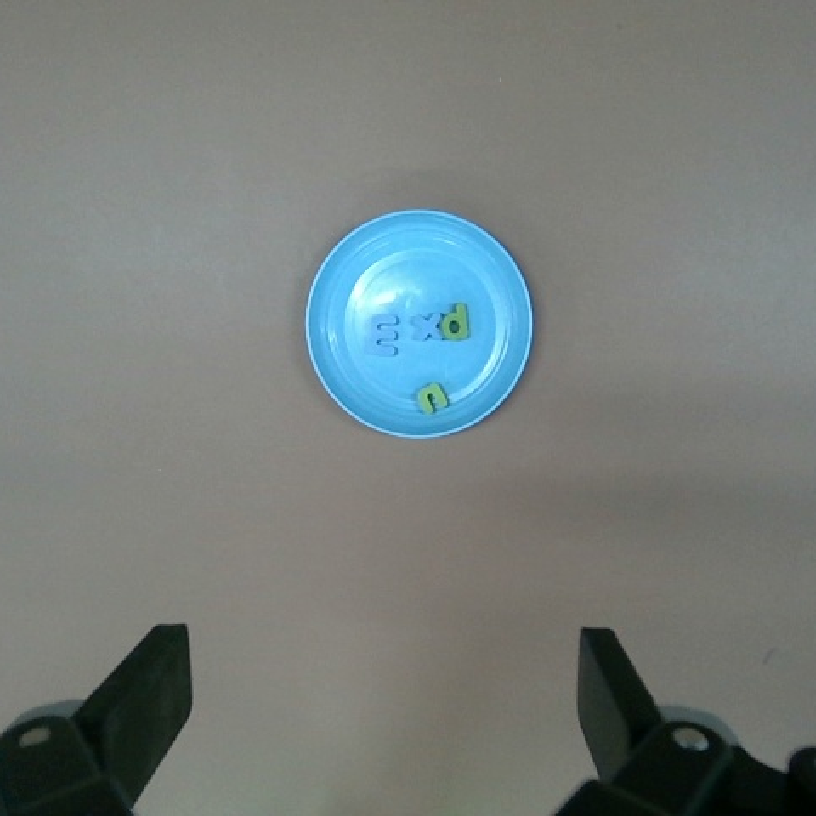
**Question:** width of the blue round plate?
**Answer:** Probably around 198 mm.

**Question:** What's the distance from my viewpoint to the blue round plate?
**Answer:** 593 mm or so.

